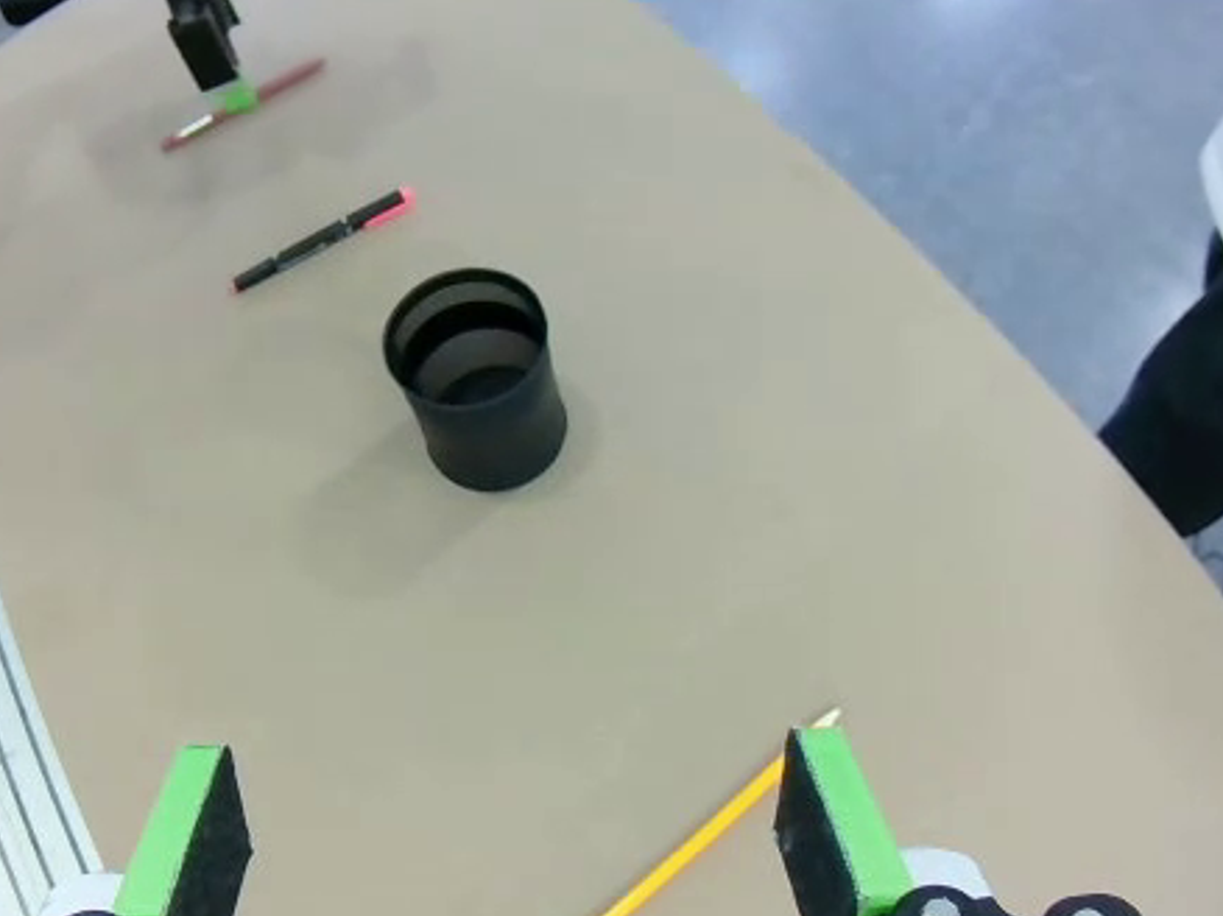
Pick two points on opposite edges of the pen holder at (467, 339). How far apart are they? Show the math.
Physical size ≈ 12.1 cm
Edges: (452, 271), (497, 490)
Apparent size = √((497 - 452)² + (490 - 271)²) = 224 px
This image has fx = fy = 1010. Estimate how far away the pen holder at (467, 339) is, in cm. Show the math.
Distance from the camera = focal length · physical size / apparent size = 1010 · 12.1 / 224 = 54.6 cm
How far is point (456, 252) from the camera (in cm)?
64.2
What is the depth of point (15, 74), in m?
0.820
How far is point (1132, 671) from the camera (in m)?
0.461
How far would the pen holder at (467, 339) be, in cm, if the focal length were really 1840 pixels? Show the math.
Distance from the camera = focal length · physical size / apparent size = 1840 · 12.1 / 224 = 99.4 cm
